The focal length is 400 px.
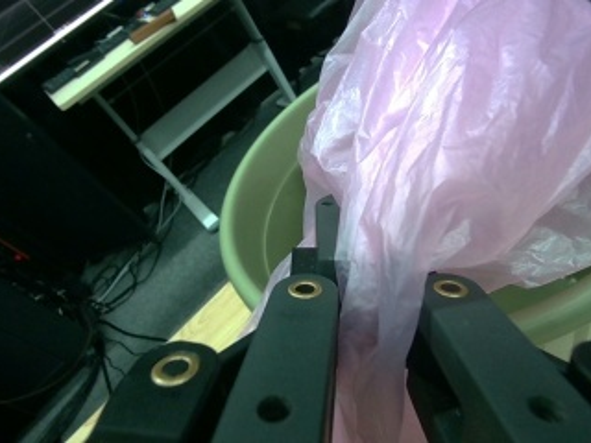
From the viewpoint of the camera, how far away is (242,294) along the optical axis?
174 millimetres

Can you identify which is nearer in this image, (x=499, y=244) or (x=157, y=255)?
(x=499, y=244)

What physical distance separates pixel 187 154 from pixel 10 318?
114.2cm

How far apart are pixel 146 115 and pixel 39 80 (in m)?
0.454

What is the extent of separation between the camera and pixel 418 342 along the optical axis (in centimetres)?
7.8

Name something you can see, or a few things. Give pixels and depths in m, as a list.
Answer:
- bag (377, 312): 0.083 m

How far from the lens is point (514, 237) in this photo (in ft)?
0.290

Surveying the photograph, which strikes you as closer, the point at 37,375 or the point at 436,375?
the point at 436,375

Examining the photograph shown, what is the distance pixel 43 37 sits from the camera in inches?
60.36

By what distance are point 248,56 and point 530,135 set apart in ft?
6.843

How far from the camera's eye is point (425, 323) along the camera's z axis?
72mm

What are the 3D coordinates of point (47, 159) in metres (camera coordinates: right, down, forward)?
(-0.861, -0.215, 1.435)

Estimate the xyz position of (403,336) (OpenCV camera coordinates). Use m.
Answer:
(0.022, 0.023, 0.080)

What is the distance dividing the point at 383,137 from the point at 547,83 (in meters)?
0.039

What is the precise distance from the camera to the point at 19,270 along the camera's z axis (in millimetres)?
1715

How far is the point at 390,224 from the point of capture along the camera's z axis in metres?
0.085

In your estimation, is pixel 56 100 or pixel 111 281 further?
pixel 111 281

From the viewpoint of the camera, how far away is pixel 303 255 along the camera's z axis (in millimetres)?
95
